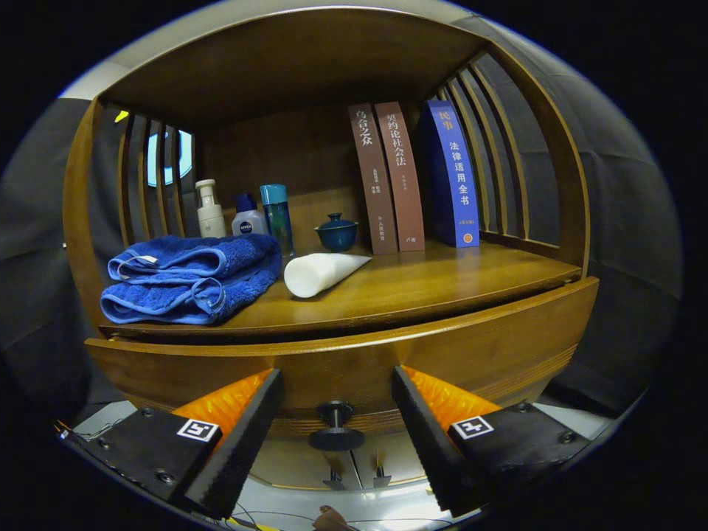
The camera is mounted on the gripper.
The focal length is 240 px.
depth at the drawer at <449, 354>:
13 centimetres
the wooden countertop at <449, 276> range from camera:
22 centimetres
the small white-and-blue bottle at <248, 219> camera distance:
37 centimetres
the white tube at <320, 271> camera range:
19 centimetres
nearer to lens (the folded blue towel at <191, 280> / the tall blue bottle at <276, 214>):
the folded blue towel
